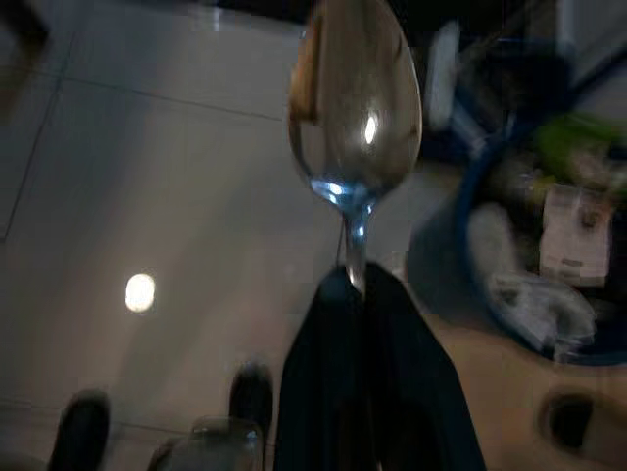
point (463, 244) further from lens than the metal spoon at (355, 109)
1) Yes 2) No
1)
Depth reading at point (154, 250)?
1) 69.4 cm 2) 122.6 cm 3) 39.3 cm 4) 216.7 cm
1)
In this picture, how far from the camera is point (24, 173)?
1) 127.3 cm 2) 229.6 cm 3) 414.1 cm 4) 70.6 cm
4)
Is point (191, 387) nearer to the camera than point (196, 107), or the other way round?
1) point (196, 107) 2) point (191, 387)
2)
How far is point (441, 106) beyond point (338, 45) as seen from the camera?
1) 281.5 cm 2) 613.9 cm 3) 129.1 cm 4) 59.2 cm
4)
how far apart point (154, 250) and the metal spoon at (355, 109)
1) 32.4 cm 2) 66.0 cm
2)
